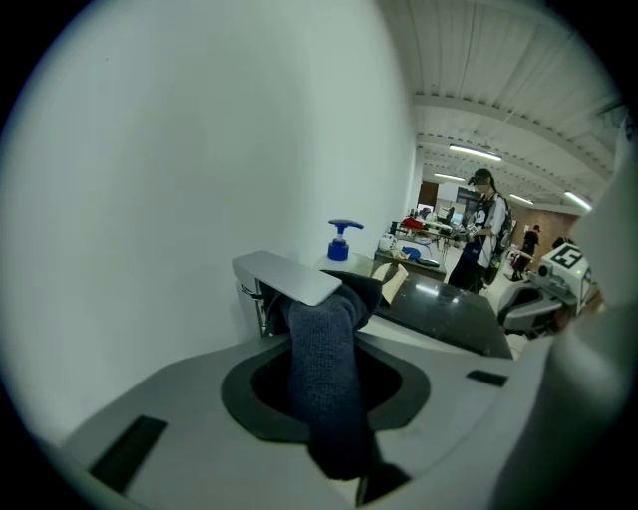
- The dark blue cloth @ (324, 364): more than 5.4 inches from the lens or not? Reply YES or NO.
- NO.
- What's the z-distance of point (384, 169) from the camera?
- 27.2 inches.
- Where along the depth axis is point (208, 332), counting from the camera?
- 6.7 inches.
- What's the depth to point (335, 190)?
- 13.9 inches.
